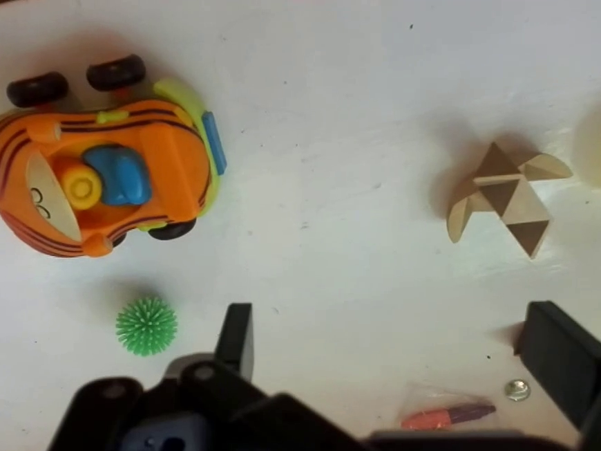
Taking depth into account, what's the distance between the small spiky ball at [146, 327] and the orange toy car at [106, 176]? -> 111 mm
